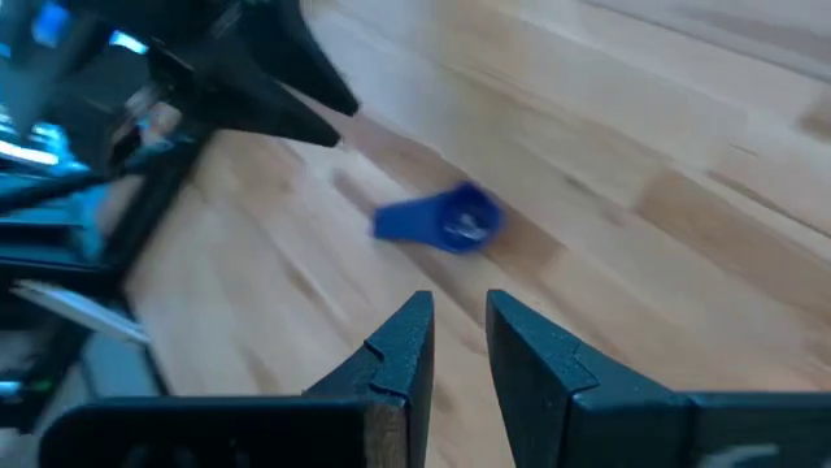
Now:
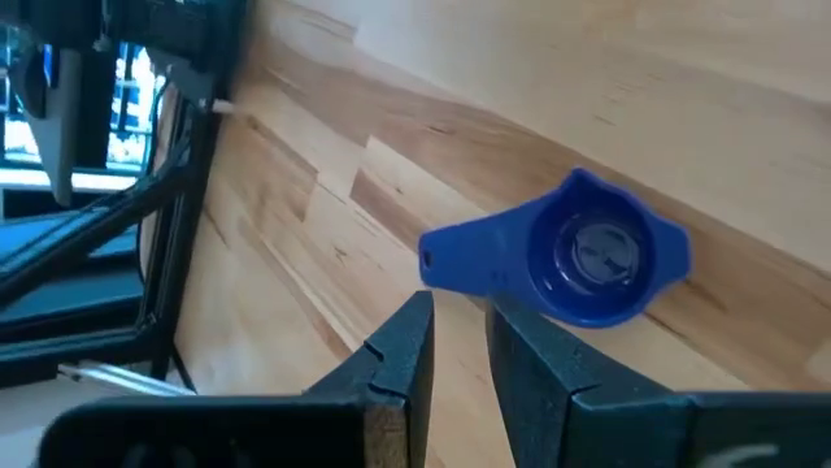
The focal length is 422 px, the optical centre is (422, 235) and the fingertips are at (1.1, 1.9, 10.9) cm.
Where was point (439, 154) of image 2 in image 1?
[395, 166]
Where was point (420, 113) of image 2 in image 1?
[387, 140]
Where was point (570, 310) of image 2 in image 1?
[448, 245]
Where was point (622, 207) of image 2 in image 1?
[481, 201]
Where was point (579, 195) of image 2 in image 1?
[464, 193]
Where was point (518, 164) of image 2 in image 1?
[437, 175]
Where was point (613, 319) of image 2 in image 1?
[464, 249]
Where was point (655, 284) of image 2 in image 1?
[489, 237]
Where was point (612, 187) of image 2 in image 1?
[481, 191]
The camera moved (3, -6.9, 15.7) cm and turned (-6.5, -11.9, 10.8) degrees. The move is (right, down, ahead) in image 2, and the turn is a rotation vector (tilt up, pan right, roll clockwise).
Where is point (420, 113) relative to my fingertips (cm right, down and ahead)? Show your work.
In image 1: (387, 140)
Lens distortion: small
Corrected for the turn = (387, 140) rotated by (6.5, 11.9, -10.8) degrees = (452, 89)
Parallax in x = 452 - 420 = 32 px
Pixels from centre = 452 - 422 = 30 px
Depth = (focal length × move right - pixels from centre × move ahead) / parallax = (422 × 3 - 30 × 15.7) / 32 = (1266 - 471) / 32 = 795 / 32 = 24.8 cm
Right of the camera = (x - centre x) × depth / focal length = (420 - 422) × 24.8 / 422 = -0.1 cm
Down from the camera = (y - centre y) × depth / focal length = (113 - 235) × 24.8 / 422 = -7.2 cm
From the fingertips = (right, down, depth) - fingertips = (-0.1, -7.2, 24.8) - (1.1, 1.9, 10.9) = (-1.2, -9.1, 13.9) cm
Between the fingers? no
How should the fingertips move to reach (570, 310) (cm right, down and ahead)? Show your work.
In image 1: (448, 245)
Lens distortion: small
Corrected for the turn = (448, 245) rotated by (6.5, 11.9, -10.8) degrees = (535, 183)
Parallax in y = 183 - 310 = -127 px
Pixels from centre = 183 - 235 = -52 px
Depth = (focal length × move down - pixels from centre × move ahead) / parallax = (422 × (-6.9) - (-52) × 15.7) / (-127) = (-2911.8 - (-816.4)) / (-127) = -2095.4 / (-127) = 16.5 cm
Right of the camera = (x - centre x) × depth / focal length = (570 - 422) × 16.5 / 422 = 5.8 cm
Down from the camera = (y - centre y) × depth / focal length = (310 - 235) × 16.5 / 422 = 2.9 cm
From the fingertips = (right, down, depth) - fingertips = (5.8, 2.9, 16.5) - (1.1, 1.9, 10.9) = (4.7, 1.0, 5.6) cm
Between the fingers? no
